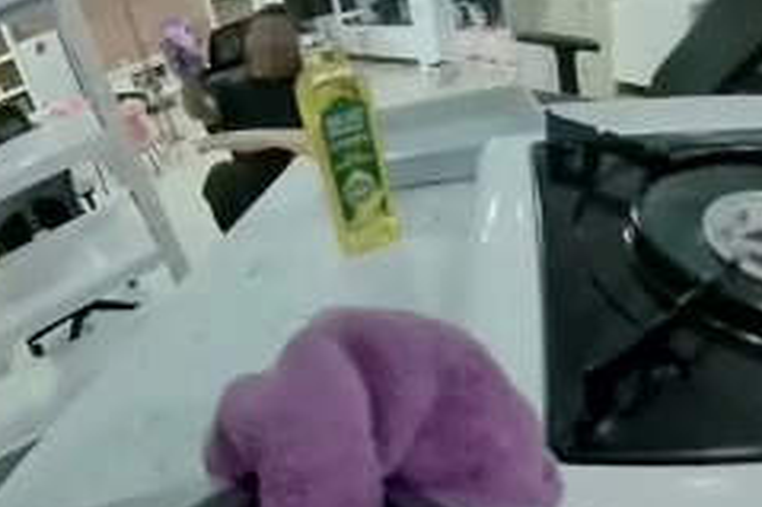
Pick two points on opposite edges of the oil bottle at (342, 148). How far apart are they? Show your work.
True size: about 15.5 cm
Opposite edges: (320, 51), (367, 250)
Size in pixels = sqrt((367 - 320)^2 + (250 - 51)^2) = 204 px
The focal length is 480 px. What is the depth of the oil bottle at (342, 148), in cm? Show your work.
Distance = focal length * true size / size in pixels = 480 * 15.5 / 204 = 36.5 cm
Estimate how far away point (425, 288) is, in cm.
33.0
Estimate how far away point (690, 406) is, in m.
0.119
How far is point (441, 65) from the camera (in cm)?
421.5
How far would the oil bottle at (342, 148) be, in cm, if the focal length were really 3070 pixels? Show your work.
Distance = focal length * true size / size in pixels = 3070 * 15.5 / 204 = 233.3 cm
